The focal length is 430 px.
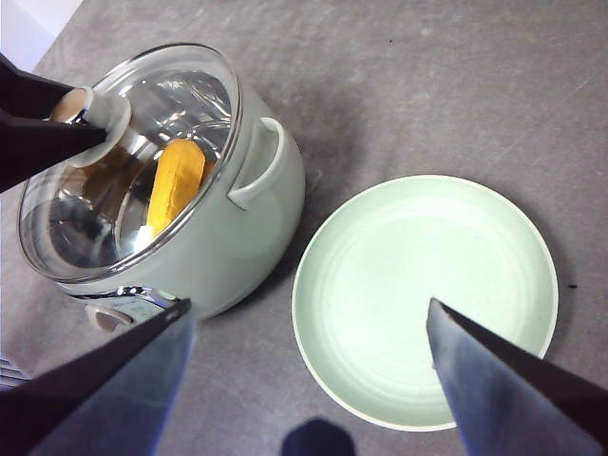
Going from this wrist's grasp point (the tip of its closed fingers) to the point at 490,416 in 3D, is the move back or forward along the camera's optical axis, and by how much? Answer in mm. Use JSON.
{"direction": "back", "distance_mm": 48}

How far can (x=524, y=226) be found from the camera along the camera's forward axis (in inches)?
12.36

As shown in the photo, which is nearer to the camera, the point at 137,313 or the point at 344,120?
the point at 137,313

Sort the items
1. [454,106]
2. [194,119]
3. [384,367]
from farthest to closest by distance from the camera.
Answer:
[194,119]
[454,106]
[384,367]

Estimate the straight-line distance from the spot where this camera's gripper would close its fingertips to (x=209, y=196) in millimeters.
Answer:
200

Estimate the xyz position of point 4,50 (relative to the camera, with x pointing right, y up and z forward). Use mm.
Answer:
(-636, 364, 881)

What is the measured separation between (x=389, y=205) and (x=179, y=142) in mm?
225

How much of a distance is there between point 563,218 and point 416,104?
181 millimetres

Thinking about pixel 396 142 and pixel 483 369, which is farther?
pixel 396 142

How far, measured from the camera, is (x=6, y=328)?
0.56 meters

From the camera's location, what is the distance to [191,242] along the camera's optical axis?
32.0cm

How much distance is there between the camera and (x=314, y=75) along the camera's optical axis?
52.5 centimetres

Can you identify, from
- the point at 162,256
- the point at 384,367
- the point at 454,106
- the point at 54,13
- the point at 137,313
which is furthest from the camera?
the point at 54,13

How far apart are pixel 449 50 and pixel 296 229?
0.25 meters

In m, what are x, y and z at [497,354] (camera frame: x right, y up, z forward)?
(0.038, -0.026, 0.087)

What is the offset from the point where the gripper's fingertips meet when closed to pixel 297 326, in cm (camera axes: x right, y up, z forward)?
(-1.2, -5.8, 22.4)

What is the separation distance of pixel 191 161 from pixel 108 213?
0.368 feet

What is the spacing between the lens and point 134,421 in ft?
0.27

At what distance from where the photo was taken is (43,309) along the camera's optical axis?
1.773ft

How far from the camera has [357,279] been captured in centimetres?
37.6

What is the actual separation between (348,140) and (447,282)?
0.19 meters

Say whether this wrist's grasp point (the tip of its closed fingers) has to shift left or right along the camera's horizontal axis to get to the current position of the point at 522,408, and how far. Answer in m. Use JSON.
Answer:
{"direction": "right", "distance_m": 0.037}

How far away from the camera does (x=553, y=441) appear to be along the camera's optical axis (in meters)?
0.07

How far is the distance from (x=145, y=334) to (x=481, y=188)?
0.30m

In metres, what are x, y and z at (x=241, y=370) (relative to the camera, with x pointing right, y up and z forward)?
(-0.064, -0.131, 0.391)

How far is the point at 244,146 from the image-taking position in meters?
0.33

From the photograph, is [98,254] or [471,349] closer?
[471,349]
